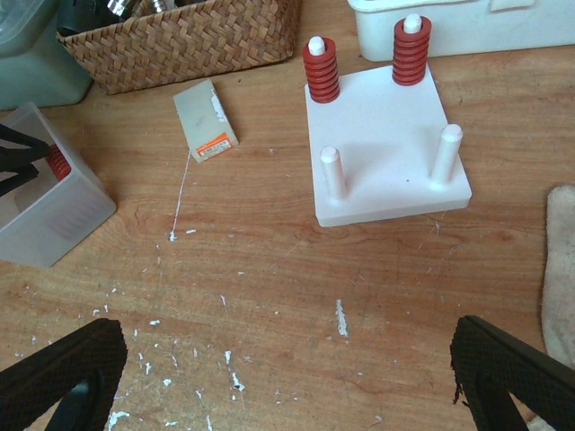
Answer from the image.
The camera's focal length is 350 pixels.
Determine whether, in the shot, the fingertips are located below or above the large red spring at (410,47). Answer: below
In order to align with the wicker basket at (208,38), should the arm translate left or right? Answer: left
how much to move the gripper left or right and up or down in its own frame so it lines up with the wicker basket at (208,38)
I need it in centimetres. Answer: left by 8.8 centimetres and up by 7.3 centimetres
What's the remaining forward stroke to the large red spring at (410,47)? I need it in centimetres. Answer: 25.2 centimetres
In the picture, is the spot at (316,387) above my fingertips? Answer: no
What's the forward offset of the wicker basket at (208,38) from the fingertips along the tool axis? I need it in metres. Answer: 0.340 metres
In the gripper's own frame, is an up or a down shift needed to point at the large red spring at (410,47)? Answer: up
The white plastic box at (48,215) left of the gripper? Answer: yes
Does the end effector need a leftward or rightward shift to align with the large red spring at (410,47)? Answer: right
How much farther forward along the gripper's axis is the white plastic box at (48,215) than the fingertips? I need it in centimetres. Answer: 19.7 centimetres
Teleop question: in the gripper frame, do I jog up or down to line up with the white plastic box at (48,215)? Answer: down
